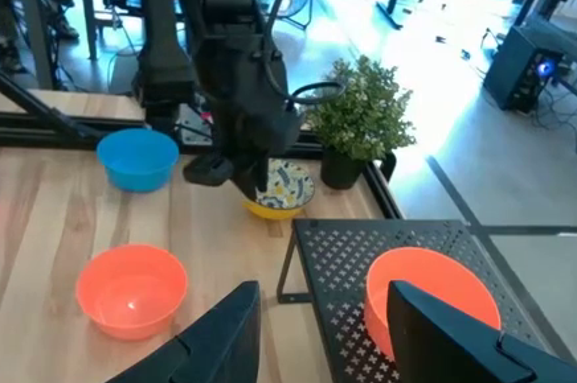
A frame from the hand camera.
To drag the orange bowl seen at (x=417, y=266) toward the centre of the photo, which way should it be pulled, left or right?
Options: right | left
left
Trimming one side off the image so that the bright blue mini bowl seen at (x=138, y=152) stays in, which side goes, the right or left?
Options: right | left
right
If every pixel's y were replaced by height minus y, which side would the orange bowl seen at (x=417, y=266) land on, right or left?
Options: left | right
right
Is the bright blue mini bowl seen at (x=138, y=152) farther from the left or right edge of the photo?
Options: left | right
right
